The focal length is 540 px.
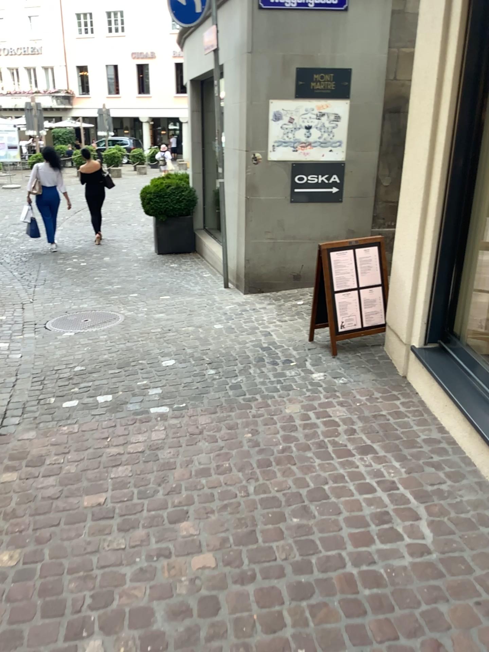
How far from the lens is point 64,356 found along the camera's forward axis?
428 cm

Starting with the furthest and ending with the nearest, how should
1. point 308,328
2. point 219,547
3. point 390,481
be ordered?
point 308,328, point 390,481, point 219,547

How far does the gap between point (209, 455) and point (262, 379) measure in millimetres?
1015

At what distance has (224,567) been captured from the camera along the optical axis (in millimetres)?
2027

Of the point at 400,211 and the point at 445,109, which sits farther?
the point at 400,211

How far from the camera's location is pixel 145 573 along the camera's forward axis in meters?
2.02

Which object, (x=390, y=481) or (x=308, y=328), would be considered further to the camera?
(x=308, y=328)

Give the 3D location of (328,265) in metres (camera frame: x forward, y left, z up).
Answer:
(4.05, -0.64, 0.40)

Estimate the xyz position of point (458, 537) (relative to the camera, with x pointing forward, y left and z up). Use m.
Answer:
(2.13, -0.85, -0.86)

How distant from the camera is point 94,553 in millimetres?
2135

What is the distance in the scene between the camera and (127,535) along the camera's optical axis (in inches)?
87.9

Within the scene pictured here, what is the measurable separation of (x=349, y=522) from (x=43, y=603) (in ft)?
3.94

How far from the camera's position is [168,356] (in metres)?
4.18

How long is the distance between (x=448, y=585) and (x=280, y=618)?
0.61m

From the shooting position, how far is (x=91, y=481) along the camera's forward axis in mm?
2627

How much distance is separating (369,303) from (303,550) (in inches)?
96.2

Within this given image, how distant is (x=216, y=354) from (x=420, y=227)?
1756 mm

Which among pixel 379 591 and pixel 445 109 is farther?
pixel 445 109

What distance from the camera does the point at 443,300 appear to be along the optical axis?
3.38 meters

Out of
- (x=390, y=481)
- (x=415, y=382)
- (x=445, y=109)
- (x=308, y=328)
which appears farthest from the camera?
(x=308, y=328)

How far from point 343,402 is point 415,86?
6.74ft

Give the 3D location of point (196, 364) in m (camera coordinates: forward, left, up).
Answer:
(4.02, 0.35, -0.34)

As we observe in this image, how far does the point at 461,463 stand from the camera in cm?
264
